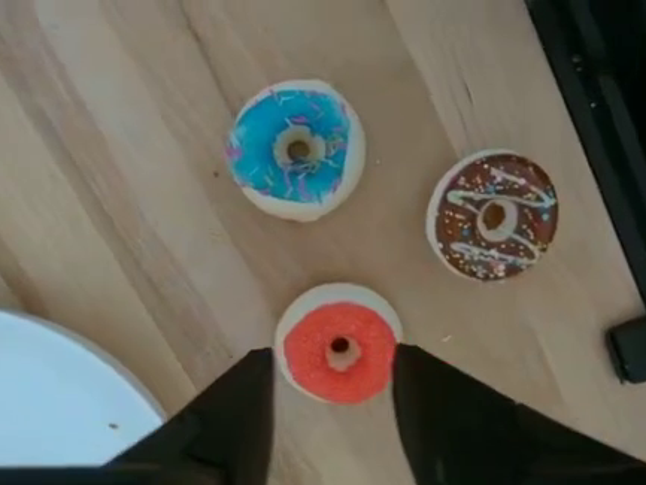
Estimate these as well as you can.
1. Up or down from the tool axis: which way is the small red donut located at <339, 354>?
Go down.
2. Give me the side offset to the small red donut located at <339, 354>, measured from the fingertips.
1.1 cm to the right or so.
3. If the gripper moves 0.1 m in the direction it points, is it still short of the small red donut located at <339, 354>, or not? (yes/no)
no
